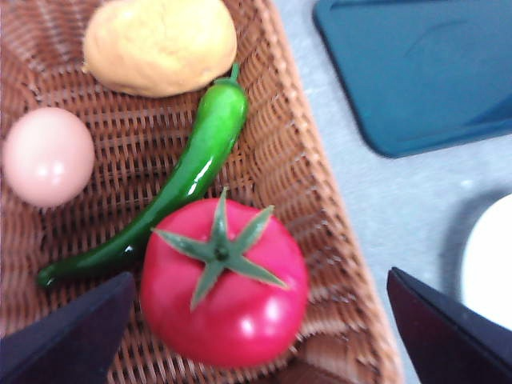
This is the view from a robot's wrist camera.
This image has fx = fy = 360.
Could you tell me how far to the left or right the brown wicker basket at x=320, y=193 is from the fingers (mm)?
Right 31 mm.
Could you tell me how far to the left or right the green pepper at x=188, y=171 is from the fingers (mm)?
Left 44 mm.
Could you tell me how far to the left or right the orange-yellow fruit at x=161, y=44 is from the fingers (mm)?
Left 58 mm.
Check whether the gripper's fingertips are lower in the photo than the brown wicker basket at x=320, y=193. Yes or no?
Yes.
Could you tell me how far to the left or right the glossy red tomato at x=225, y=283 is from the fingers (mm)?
Left 16 mm.
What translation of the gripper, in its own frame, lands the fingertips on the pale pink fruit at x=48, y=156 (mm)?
Left 112 mm, up 22 mm and forward 79 mm.
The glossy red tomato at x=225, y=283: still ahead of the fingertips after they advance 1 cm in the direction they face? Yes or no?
Yes.
